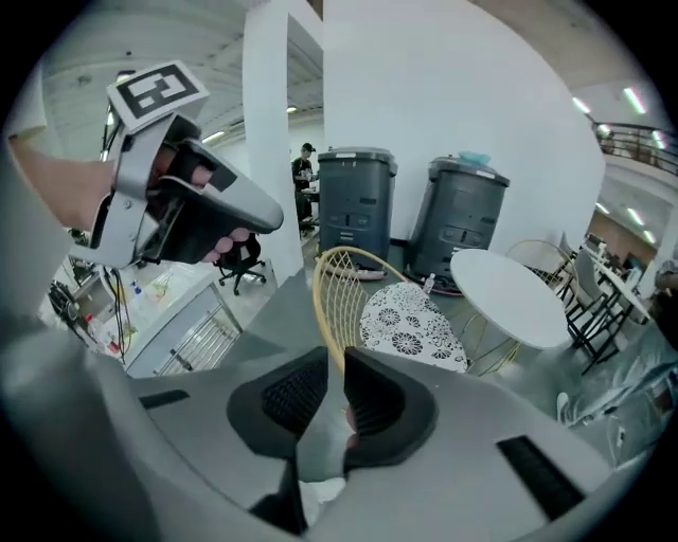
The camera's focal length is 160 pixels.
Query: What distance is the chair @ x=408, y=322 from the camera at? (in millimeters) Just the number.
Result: 547
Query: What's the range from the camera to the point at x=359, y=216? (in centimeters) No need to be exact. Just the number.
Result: 120
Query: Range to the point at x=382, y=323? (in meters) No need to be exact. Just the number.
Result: 0.55
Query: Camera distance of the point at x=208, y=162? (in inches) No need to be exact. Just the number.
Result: 3
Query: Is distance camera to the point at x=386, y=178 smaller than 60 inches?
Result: yep
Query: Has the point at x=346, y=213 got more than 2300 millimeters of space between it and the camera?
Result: nope
